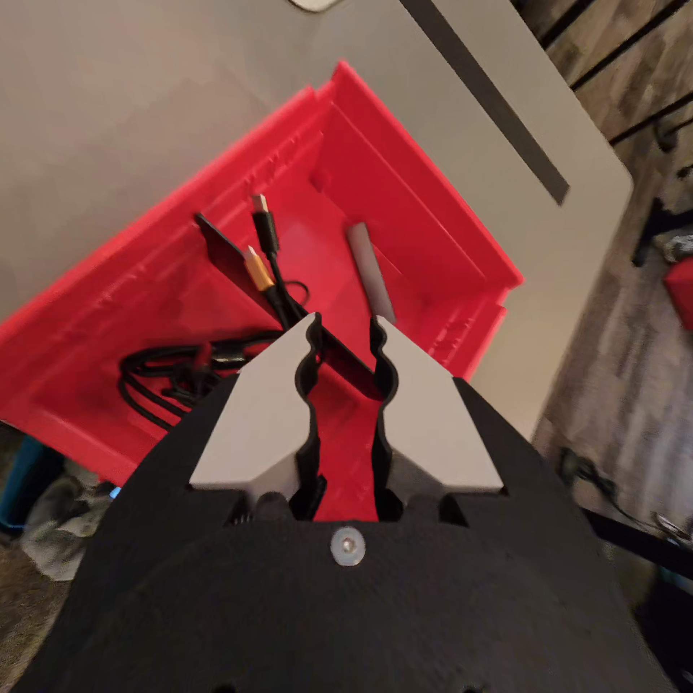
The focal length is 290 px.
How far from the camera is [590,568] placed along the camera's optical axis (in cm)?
5.1

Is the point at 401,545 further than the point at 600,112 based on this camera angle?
No

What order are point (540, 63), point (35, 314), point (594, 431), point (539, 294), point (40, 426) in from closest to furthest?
point (35, 314) → point (40, 426) → point (539, 294) → point (540, 63) → point (594, 431)

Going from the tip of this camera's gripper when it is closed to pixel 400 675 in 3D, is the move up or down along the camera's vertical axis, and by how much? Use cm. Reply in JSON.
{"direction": "down", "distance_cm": 5.7}

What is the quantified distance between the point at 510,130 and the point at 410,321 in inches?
12.99

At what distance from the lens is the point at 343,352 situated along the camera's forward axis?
204 millimetres

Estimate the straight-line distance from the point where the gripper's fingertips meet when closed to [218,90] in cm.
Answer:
27.1

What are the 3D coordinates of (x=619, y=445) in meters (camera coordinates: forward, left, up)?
(1.600, -1.504, -0.547)

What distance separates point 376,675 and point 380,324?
0.099 metres

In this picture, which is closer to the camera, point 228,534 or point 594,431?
point 228,534

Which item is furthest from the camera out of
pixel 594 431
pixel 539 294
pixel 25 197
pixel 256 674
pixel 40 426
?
pixel 594 431

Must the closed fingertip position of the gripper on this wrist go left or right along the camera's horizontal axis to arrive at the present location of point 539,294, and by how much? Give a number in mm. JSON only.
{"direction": "right", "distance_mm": 267}

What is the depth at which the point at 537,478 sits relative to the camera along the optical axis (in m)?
0.065

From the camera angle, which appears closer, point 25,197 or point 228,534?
point 228,534

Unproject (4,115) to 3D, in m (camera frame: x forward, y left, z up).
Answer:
(0.207, 0.243, 0.165)

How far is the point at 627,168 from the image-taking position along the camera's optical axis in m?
1.824

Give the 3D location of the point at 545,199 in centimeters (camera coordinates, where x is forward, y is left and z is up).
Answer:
(42.3, -29.0, 21.3)

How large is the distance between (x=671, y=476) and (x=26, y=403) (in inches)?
110.42

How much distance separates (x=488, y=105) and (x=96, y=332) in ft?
1.692

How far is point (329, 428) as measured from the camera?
0.898 ft

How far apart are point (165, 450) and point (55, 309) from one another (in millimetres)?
120

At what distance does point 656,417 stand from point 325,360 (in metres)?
2.446

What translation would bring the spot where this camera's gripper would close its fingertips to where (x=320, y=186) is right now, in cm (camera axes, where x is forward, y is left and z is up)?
(12.6, 2.6, 13.9)

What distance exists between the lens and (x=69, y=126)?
0.220 m

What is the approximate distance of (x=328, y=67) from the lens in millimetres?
307

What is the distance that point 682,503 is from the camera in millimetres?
1803

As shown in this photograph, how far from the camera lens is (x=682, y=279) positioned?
1809 millimetres
